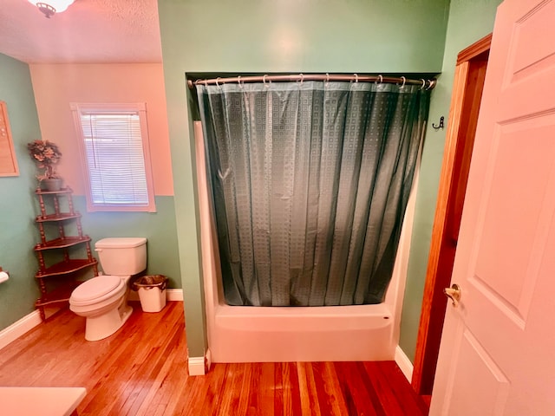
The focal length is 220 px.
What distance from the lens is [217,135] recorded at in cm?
139

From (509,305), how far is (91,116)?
3.09 m

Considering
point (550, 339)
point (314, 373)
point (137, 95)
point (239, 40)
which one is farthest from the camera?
point (137, 95)

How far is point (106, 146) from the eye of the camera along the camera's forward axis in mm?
2129

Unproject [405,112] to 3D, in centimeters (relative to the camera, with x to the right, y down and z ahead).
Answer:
(79, -59, 134)

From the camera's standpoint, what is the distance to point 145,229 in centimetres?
227

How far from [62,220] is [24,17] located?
1632mm

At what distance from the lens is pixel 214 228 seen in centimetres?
156

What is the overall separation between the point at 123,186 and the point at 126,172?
0.15 meters

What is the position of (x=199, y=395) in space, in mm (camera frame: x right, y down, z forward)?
(-503, 1216, 1411)

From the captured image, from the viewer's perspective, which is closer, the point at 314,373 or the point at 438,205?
the point at 438,205

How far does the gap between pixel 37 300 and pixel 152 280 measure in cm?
94

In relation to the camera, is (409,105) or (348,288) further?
(348,288)

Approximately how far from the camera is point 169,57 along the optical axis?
47.9 inches

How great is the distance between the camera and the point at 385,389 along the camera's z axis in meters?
1.46

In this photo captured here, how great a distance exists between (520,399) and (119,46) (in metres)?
2.86

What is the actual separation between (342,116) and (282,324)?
4.85 feet

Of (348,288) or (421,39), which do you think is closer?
(421,39)

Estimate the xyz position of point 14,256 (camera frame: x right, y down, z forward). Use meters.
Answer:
(-2.21, 0.40, 1.83)

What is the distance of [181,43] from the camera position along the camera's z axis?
121 cm

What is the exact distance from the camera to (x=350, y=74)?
128 centimetres

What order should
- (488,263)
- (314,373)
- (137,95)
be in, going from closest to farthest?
(488,263) → (314,373) → (137,95)

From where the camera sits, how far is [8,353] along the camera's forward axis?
1.70 metres
